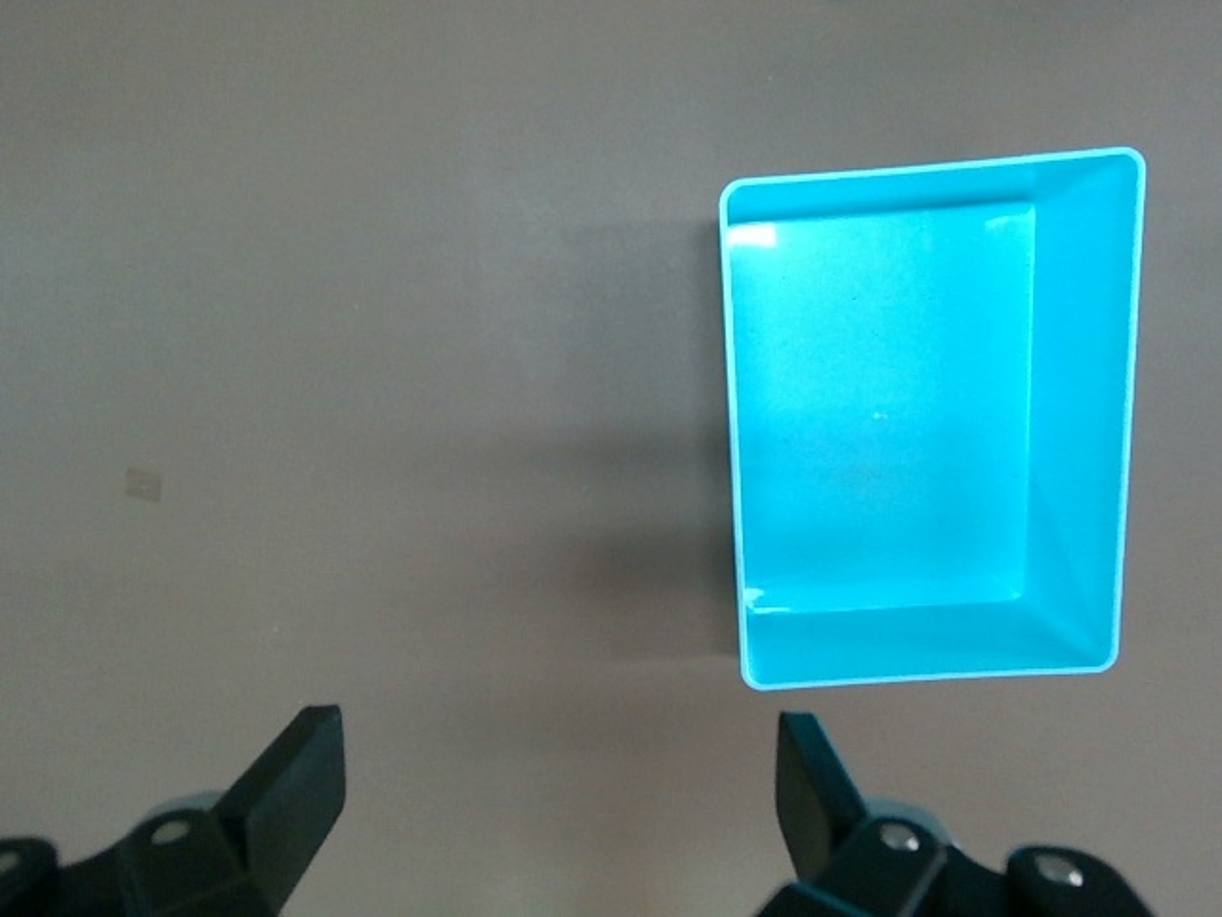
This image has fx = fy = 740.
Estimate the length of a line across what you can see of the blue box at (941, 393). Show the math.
Actual span ~ 32.0 cm
Edges: (930, 167), (956, 677)
Span in the image = sqrt((956 - 930)**2 + (677 - 167)**2) = 511 px
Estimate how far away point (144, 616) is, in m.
0.602
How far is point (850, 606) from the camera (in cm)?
57.3
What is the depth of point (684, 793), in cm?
61.0
